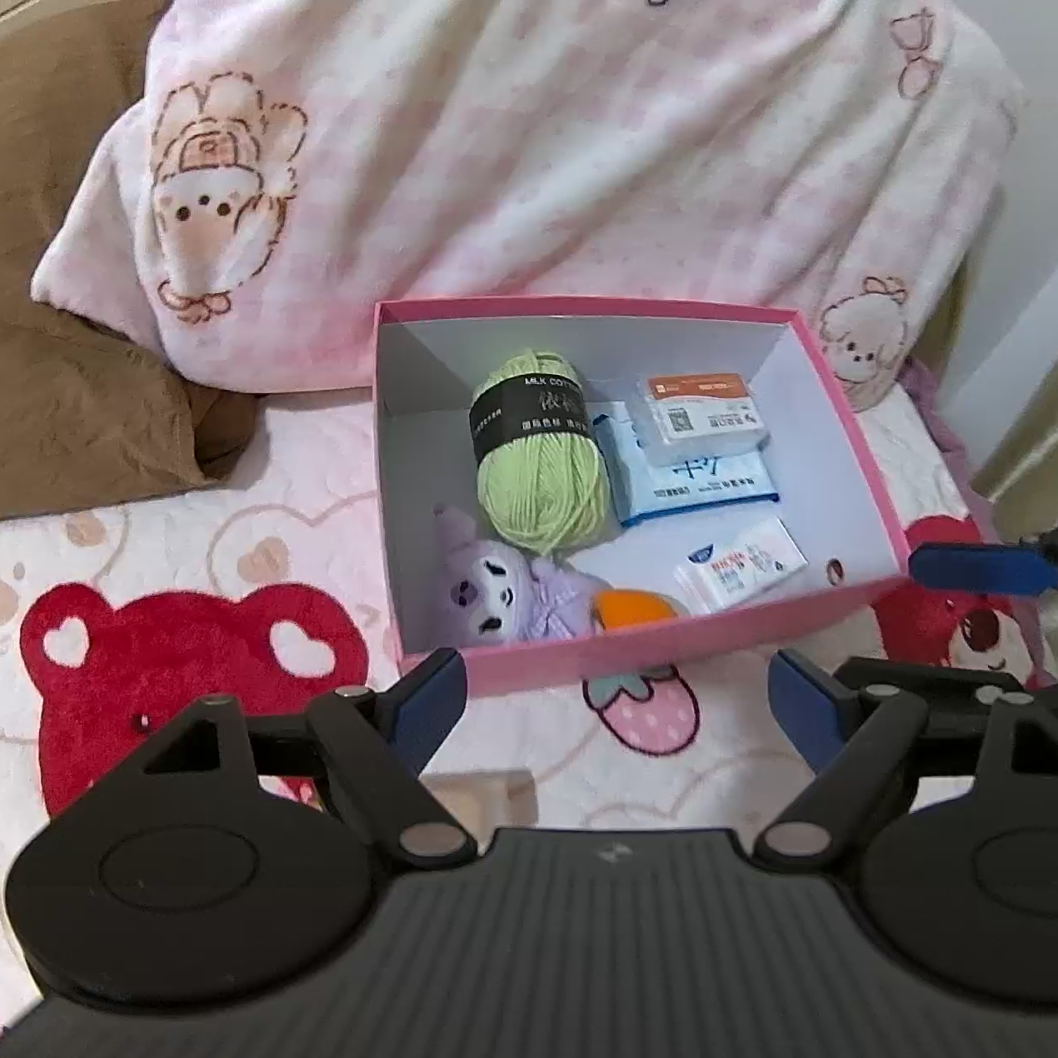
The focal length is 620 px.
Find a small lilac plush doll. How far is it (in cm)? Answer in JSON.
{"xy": [496, 599], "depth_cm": 33.7}
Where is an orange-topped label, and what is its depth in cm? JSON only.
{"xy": [713, 385], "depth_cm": 43.9}
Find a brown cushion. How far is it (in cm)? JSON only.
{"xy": [112, 404], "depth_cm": 27.9}
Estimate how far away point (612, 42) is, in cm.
27.6
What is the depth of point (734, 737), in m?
0.376
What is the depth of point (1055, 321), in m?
0.797
